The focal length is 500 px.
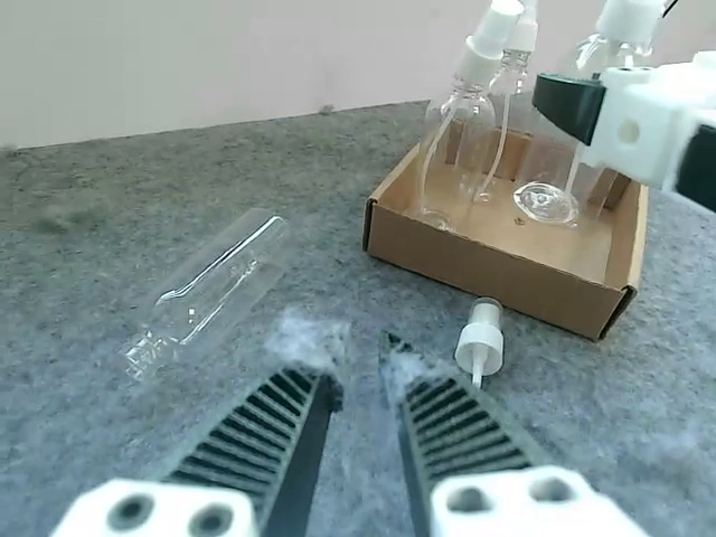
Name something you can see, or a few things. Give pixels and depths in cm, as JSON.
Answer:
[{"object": "bare bottle", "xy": [207, 293], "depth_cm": 28.9}, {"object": "cardboard box", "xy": [492, 270], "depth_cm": 28.8}]

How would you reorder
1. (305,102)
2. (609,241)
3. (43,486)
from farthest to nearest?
1. (305,102)
2. (609,241)
3. (43,486)

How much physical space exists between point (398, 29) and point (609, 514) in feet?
1.553

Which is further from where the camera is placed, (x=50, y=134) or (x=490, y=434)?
(x=50, y=134)

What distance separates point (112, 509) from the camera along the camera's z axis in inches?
2.91

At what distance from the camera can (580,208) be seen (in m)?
0.366

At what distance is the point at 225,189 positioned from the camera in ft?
1.223

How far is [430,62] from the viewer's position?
508 mm

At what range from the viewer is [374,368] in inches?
10.28

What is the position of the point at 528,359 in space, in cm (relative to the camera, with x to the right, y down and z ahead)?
(9.2, 5.0, 27.5)

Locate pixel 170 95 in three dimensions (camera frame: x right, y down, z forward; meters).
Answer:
(-0.154, -0.140, 0.418)

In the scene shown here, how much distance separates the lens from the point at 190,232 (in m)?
0.330

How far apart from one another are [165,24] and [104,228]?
0.558 feet

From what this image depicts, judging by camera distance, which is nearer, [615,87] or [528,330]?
[615,87]

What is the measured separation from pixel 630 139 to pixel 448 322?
0.438ft

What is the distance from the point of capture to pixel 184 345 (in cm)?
25.9

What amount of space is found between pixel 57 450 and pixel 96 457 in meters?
0.017

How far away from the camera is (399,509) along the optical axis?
0.208 meters
